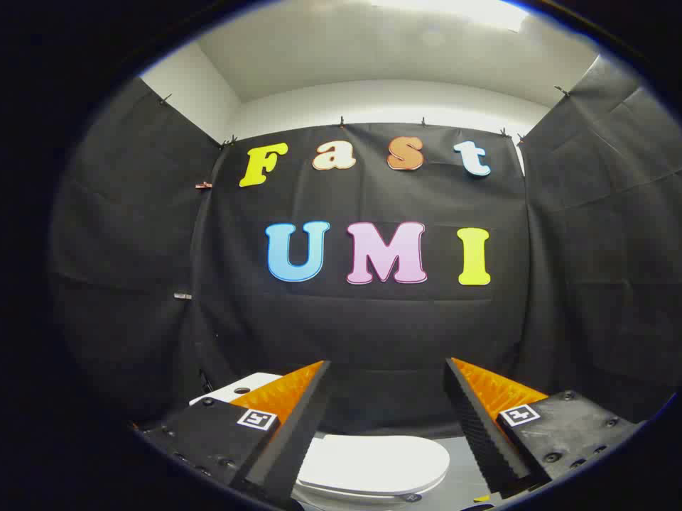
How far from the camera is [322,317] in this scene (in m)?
1.004

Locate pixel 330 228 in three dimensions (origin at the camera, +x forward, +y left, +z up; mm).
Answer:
(1140, 53, 153)

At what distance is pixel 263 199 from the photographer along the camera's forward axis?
4.181ft

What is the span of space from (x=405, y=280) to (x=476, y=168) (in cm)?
89.0

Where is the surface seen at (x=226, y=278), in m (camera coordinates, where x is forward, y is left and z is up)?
(1.137, 0.616, -0.130)

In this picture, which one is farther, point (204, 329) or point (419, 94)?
point (419, 94)

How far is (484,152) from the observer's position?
1.141 m

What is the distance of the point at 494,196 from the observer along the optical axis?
1043 millimetres

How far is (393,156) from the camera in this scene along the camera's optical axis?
4.072ft

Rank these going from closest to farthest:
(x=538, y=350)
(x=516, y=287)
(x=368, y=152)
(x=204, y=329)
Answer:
(x=538, y=350) → (x=516, y=287) → (x=204, y=329) → (x=368, y=152)

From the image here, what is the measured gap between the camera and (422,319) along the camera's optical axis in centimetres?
92.9

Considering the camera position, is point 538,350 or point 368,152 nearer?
point 538,350

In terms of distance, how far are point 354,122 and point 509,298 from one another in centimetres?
160.1

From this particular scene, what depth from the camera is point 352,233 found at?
3.641ft

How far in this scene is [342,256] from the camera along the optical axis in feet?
3.530

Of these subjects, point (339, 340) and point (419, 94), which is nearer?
point (339, 340)

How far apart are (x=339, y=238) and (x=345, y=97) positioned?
1.490 metres

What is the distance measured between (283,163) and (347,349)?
1271mm

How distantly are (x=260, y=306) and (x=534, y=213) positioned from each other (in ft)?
5.011

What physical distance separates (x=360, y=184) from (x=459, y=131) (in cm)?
86.4

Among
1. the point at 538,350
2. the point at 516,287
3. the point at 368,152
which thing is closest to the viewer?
the point at 538,350

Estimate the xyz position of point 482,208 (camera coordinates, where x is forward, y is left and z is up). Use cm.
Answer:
(103.5, -72.6, 29.8)

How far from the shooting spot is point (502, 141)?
1.140 meters
